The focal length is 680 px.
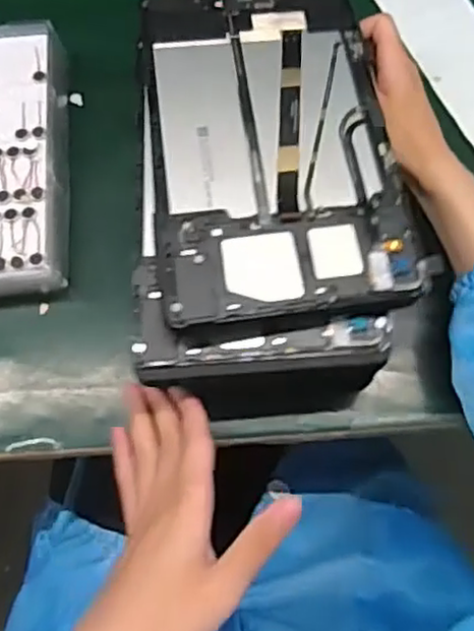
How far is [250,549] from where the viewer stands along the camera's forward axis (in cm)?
38.3

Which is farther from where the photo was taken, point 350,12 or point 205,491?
point 350,12

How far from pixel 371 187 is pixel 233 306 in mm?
116

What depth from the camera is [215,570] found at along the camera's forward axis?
0.38 meters

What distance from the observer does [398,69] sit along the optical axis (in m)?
0.47

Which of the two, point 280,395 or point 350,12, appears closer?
point 350,12

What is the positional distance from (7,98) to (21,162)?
0.06m

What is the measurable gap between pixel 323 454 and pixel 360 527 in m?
0.07

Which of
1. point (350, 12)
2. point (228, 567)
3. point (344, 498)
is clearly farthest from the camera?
point (344, 498)

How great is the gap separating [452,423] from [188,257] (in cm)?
21.7

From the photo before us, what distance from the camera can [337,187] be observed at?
1.347ft

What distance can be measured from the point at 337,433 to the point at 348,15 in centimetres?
29.1

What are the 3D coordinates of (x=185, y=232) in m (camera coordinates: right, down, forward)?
(-0.030, -0.050, 0.396)

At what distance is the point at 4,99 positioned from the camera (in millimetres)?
502

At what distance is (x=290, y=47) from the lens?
442mm

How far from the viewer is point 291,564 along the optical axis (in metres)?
0.53

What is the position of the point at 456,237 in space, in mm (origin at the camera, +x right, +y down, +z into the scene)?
(150, -54, 453)

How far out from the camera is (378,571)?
553mm

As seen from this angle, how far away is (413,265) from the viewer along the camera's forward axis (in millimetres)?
395

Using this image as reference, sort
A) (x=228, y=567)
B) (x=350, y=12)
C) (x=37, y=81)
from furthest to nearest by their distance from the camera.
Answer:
(x=37, y=81), (x=350, y=12), (x=228, y=567)

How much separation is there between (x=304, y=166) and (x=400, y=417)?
186 mm

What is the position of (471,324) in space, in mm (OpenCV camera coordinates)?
(149, 4, 431)

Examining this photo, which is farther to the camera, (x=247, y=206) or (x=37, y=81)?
(x=37, y=81)
